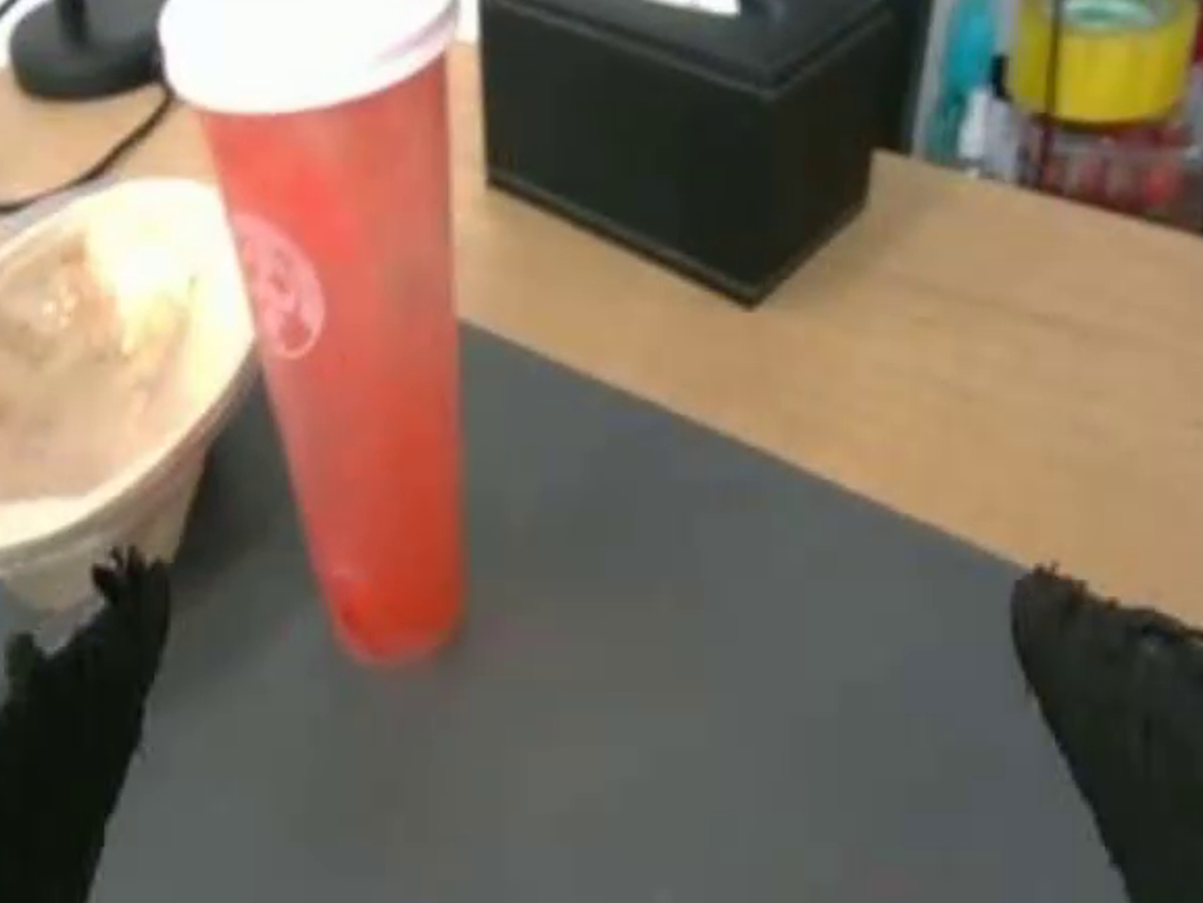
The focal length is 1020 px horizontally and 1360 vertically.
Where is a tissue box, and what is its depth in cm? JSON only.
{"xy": [695, 134], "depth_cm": 52.1}
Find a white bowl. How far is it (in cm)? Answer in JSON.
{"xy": [63, 380], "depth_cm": 47.6}
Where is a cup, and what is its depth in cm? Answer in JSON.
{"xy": [307, 46], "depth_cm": 27.0}
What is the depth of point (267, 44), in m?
0.271
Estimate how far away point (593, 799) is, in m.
0.350
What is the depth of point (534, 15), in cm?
55.7
